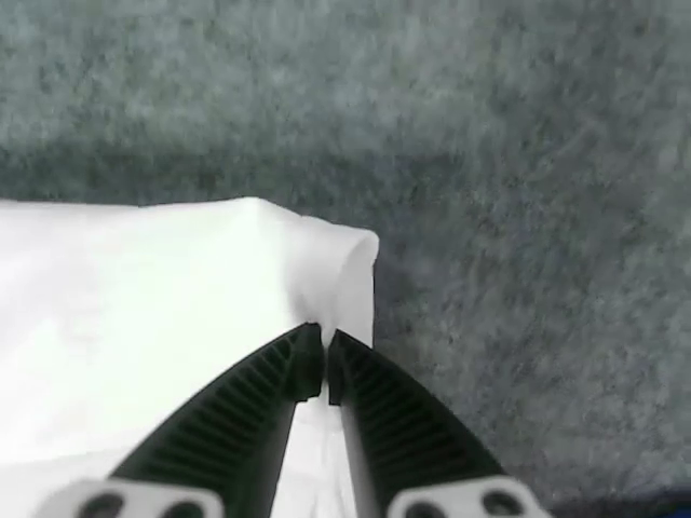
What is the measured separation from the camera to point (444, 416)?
0.098 metres

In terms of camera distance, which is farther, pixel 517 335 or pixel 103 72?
pixel 517 335

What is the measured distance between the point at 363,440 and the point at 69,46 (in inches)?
6.01

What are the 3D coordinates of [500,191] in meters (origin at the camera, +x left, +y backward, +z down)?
(-0.051, -0.173, -0.024)

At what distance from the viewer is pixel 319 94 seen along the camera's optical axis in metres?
0.164

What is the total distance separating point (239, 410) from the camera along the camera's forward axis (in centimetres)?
9.6

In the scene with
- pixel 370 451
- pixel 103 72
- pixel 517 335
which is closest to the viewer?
pixel 370 451

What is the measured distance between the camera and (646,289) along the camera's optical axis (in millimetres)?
182

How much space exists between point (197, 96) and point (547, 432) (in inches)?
6.93

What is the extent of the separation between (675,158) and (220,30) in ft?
0.538

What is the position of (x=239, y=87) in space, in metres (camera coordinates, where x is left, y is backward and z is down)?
(0.039, -0.162, -0.057)

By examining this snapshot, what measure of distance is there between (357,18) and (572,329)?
0.134m

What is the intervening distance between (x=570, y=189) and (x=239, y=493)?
0.149 m

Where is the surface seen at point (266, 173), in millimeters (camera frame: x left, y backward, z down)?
(31, -166, -30)

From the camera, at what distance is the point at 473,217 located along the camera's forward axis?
0.173 metres

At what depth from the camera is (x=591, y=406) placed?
18.7cm

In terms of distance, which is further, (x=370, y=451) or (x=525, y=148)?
(x=525, y=148)

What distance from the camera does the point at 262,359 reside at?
0.368 feet

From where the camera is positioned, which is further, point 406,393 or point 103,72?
point 103,72

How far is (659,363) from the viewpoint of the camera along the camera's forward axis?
187mm

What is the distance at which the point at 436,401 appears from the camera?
0.336 feet

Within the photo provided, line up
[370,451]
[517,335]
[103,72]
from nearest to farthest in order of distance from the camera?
[370,451]
[103,72]
[517,335]

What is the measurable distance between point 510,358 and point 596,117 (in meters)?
0.092
